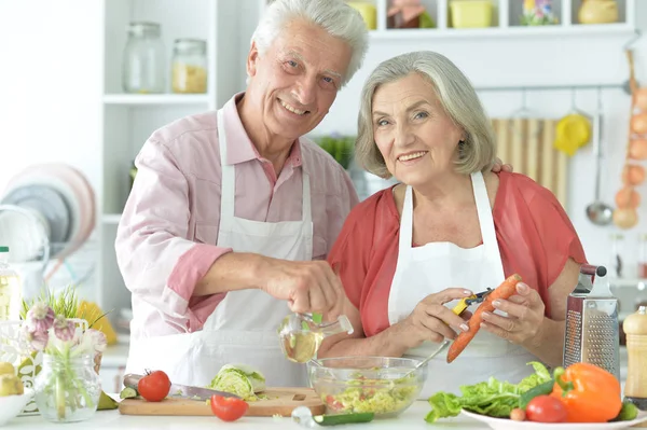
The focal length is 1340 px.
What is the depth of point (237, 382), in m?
2.01
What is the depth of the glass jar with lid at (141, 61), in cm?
350.3
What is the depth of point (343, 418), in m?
1.84
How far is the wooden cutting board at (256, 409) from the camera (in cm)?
192.9
